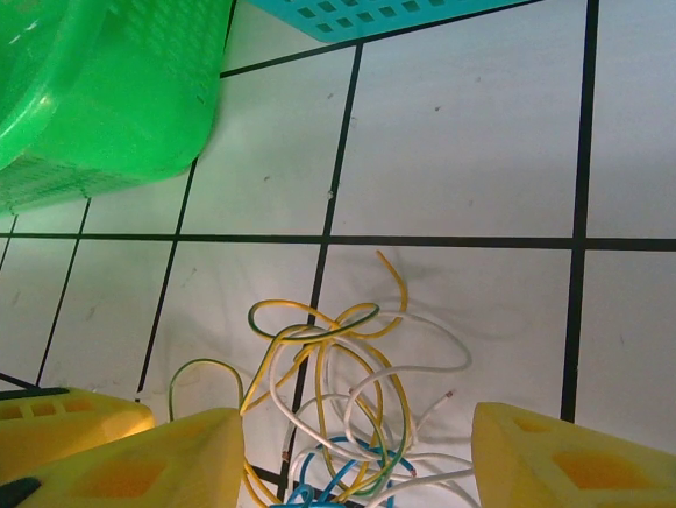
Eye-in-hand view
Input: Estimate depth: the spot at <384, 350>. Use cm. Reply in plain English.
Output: The picture puts the spot at <384, 350> at a depth of 17.4 centimetres.
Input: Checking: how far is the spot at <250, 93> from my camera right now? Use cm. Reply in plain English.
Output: Along the camera's viewing axis, the spot at <250, 93> is 25.4 centimetres out.
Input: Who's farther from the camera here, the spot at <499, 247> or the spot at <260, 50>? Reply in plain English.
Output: In terms of distance to the camera, between the spot at <499, 247> and the spot at <260, 50> the larger belongs to the spot at <260, 50>.
